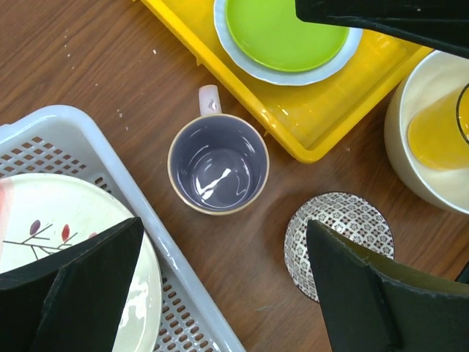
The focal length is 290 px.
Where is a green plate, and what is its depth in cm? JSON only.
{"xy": [266, 29], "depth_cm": 34.4}
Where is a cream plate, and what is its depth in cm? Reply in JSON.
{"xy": [51, 213], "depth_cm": 23.9}
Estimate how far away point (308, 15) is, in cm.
10.5
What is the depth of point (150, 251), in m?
0.231
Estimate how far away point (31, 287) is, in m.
0.068
